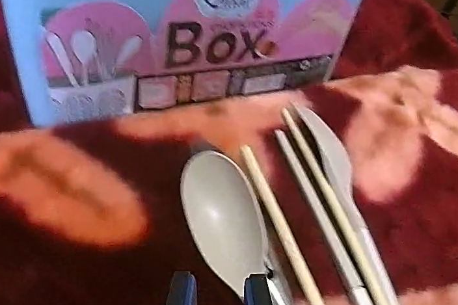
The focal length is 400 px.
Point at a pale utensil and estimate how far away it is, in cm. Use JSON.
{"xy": [223, 216], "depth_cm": 15.7}
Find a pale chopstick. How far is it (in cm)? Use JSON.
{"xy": [270, 201], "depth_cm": 17.3}
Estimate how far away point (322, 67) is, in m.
0.23
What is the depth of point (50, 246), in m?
0.15
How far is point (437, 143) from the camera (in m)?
0.22
